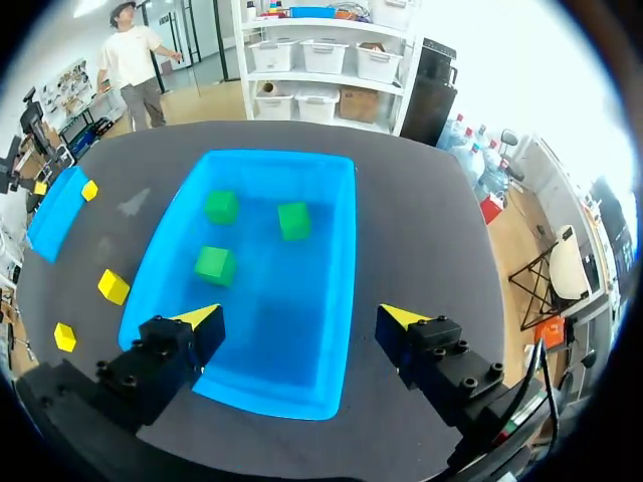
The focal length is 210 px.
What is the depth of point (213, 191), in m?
0.236
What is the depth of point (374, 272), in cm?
21.8
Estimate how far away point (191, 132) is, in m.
0.381
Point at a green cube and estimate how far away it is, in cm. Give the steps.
Location: (293, 215)
Opposite edges: (292, 202), (298, 239)
Apparent size = √((298 - 292)² + (239 - 202)²) = 37 px
Actual size ≈ 3.9 cm
Distance from the camera = focal length × actual size / apparent size = 210 × 3.9 / 37 = 22.1 cm
